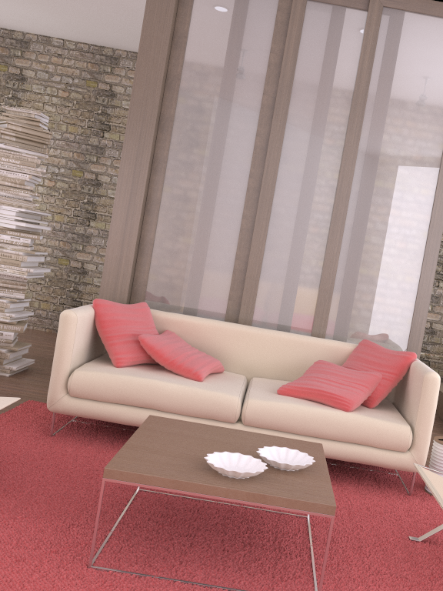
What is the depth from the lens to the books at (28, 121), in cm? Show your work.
Edge pixels: (4, 116), (48, 125)
True span across the view ≈ 35.5 cm
Apparent span = √((48 - 4)² + (125 - 116)²) = 45 px
Focal length ≈ 680 px
Depth = focal length × true span / apparent span = 680 × 35.5 / 45 = 536.4 cm
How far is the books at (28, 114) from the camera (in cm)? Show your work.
Edge pixels: (3, 109), (49, 118)
True span across the view ≈ 37.1 cm
Apparent span = √((49 - 3)² + (118 - 109)²) = 47 px
Depth = focal length × true span / apparent span = 680 × 37.1 / 47 = 536.8 cm
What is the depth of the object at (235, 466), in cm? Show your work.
Edge pixels: (204, 458), (267, 467)
True span across the view ≈ 24.7 cm
Apparent span = √((267 - 204)² + (467 - 458)²) = 64 px
Depth = focal length × true span / apparent span = 680 × 24.7 / 64 = 262.4 cm
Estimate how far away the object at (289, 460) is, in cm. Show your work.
Edge pixels: (257, 450), (314, 462)
True span across the view ≈ 24.4 cm
Apparent span = √((314 - 257)² + (462 - 450)²) = 58 px
Depth = focal length × true span / apparent span = 680 × 24.4 / 58 = 286.1 cm
